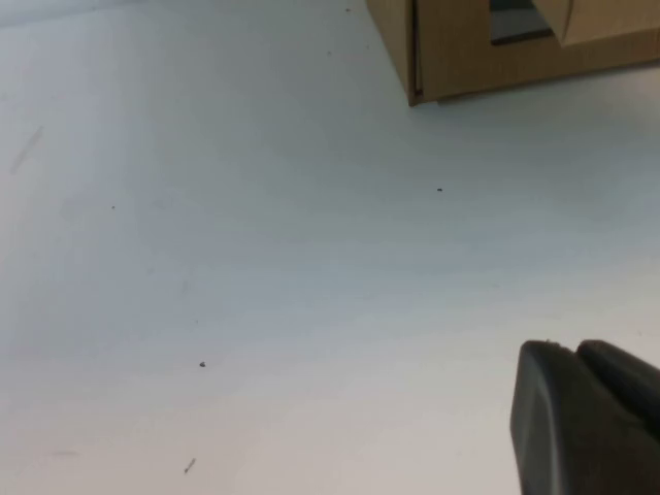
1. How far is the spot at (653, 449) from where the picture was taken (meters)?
Around 0.081 meters.
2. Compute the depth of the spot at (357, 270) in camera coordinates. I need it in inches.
Around 12.9 inches.
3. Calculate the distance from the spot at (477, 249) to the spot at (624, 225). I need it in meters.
Around 0.077 meters.
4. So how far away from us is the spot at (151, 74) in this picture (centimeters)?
Around 52.6 centimeters.
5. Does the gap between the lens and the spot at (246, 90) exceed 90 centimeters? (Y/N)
N.
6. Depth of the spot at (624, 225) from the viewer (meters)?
Around 0.328 meters.
